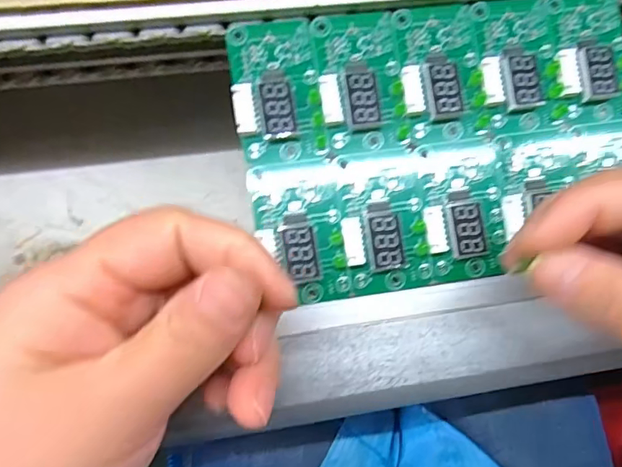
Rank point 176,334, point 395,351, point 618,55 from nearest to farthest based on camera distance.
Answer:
point 176,334, point 395,351, point 618,55

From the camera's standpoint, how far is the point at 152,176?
33.3 centimetres

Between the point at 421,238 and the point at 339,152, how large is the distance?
2.07 inches

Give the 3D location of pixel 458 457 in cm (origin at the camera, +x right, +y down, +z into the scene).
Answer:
(11.2, 17.0, 34.1)

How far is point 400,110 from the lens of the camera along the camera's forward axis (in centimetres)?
21.8

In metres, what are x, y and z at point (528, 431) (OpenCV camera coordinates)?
(0.164, 0.150, 0.334)

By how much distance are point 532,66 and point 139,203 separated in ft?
0.808

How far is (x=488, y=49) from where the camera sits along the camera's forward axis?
22.2 centimetres

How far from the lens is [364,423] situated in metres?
0.365

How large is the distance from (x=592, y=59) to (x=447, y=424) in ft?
0.882

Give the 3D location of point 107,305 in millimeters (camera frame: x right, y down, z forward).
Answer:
(-53, 20, 141)

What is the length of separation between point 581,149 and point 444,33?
8.3 centimetres

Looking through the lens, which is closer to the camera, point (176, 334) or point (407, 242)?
point (176, 334)

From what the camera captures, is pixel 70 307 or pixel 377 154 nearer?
pixel 70 307

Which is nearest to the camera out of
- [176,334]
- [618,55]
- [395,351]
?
[176,334]

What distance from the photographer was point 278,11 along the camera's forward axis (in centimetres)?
22.6

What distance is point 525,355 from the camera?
191 mm

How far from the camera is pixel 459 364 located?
19.4 cm

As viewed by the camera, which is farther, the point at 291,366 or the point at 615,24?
the point at 615,24

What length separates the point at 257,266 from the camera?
14.0cm

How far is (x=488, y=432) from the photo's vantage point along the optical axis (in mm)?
339

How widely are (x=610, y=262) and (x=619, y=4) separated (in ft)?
0.532
